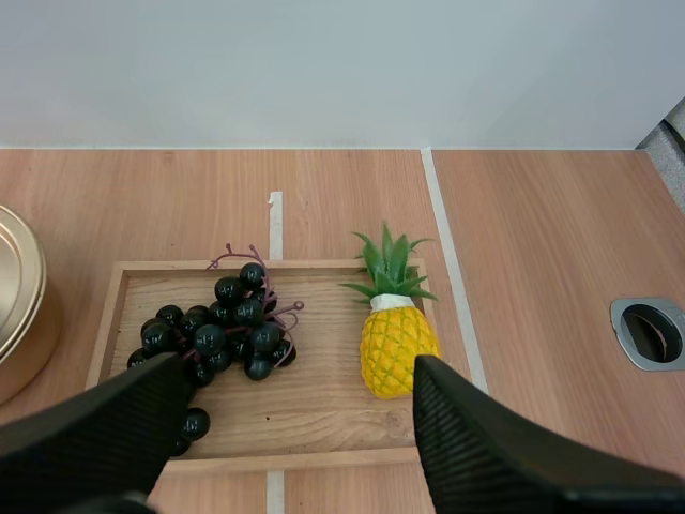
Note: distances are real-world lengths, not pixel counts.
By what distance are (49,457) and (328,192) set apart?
1.211 feet

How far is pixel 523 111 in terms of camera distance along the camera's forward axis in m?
0.427

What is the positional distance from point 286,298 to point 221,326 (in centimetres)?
6.7

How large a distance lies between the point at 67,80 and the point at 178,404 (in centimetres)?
36.6

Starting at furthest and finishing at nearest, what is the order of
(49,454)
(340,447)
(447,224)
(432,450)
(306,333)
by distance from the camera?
(447,224) → (306,333) → (340,447) → (432,450) → (49,454)

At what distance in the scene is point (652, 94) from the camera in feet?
1.382

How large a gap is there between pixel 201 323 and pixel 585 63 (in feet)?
1.328

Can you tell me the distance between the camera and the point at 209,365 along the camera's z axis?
0.291 meters

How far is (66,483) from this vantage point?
0.230ft

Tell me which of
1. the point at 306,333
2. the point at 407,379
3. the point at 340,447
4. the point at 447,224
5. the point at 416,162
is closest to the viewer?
the point at 407,379

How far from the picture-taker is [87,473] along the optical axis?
7.5 centimetres

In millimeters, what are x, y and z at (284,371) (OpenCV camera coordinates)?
(-47, 86, 321)

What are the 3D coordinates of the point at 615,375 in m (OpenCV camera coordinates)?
(0.229, 0.098, 0.349)

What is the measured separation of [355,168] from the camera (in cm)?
43.8

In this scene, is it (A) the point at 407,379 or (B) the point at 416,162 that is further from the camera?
(B) the point at 416,162

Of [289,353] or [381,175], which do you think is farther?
[381,175]

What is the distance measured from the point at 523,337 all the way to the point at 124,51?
1.349 feet

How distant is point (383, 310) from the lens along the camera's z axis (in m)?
0.300

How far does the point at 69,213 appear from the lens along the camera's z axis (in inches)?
15.14

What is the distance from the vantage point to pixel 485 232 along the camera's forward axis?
1.345ft

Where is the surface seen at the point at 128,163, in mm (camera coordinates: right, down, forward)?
(-219, -98, 419)

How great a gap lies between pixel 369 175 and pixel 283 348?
0.213 m

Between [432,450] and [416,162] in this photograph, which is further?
[416,162]
